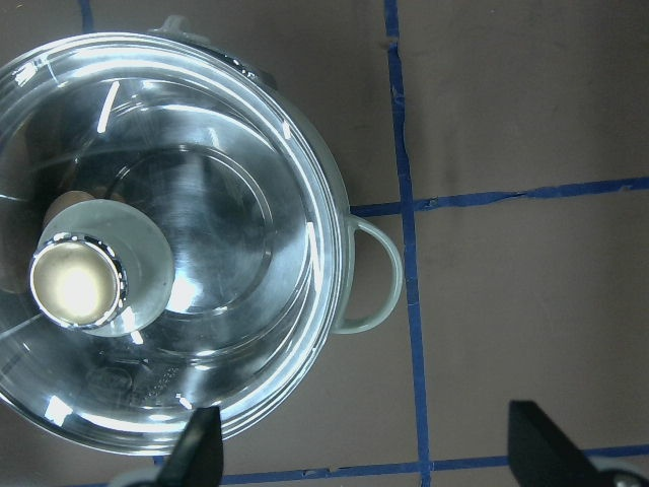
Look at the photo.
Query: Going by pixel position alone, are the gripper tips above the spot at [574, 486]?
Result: Yes.
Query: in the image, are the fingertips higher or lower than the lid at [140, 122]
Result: The fingertips are lower in the image.
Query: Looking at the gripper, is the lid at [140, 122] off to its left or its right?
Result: Easy: left.
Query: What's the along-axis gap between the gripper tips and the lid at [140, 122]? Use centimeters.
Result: 17.4 centimeters in the pointing direction.
